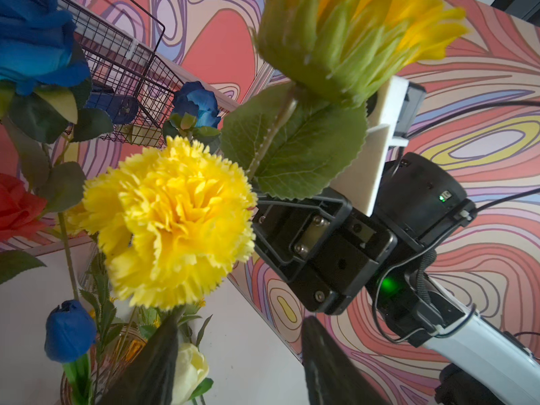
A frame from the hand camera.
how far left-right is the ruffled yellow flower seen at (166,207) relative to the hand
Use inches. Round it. Left by 1 inch.
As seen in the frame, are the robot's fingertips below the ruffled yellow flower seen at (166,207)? Yes.
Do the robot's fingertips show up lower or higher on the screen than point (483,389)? In the picture, the robot's fingertips appear higher than point (483,389).
